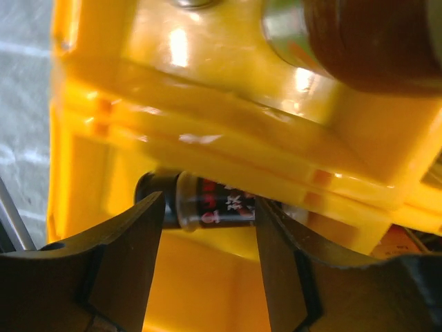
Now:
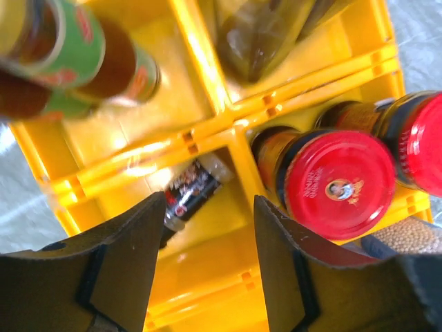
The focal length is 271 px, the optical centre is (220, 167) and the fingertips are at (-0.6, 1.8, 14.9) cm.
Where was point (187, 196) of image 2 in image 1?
[232, 206]
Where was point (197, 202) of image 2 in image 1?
[237, 221]
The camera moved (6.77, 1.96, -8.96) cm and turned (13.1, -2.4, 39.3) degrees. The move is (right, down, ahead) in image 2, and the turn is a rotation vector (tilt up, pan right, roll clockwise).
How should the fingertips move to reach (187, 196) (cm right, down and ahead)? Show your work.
Match in image 1: (232, 206)
Lens distortion: small
Corrected for the turn = (232, 206) rotated by (-13.1, 2.4, -39.3) degrees = (288, 246)
Shift in x = 288 - 187 = 101 px
Pixels from centre = 288 - 220 = 68 px
Depth = (focal length × move right - pixels from centre × move ahead) / shift = (271 × 6.77 - 68 × (-8.96)) / 101 = (1834.67 - (-609.28)) / 101 = 2443.95 / 101 = 24.2 cm
Right of the camera = (x - centre x) × depth / focal length = (187 - 220) × 24.2 / 271 = -2.9 cm
Down from the camera = (y - centre y) × depth / focal length = (196 - 167) × 24.2 / 271 = 2.6 cm
Offset = (right, down, depth) - fingertips = (-2.9, 2.6, 24.2) - (-0.6, 1.8, 14.9) = (-2.3, 0.8, 9.3) cm
Between the fingers? no
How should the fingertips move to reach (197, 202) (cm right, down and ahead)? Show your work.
Match in image 1: (237, 221)
Lens distortion: small
Corrected for the turn = (237, 221) rotated by (-13.1, 2.4, -39.3) degrees = (303, 256)
Shift in x = 303 - 197 = 106 px
Pixels from centre = 303 - 220 = 83 px
Depth = (focal length × move right - pixels from centre × move ahead) / shift = (271 × 6.77 - 83 × (-8.96)) / 106 = (1834.67 - (-743.68)) / 106 = 2578.35 / 106 = 24.3 cm
Right of the camera = (x - centre x) × depth / focal length = (197 - 220) × 24.3 / 271 = -2.1 cm
Down from the camera = (y - centre y) × depth / focal length = (202 - 167) × 24.3 / 271 = 3.1 cm
Offset = (right, down, depth) - fingertips = (-2.1, 3.1, 24.3) - (-0.6, 1.8, 14.9) = (-1.5, 1.3, 9.4) cm
Between the fingers? no
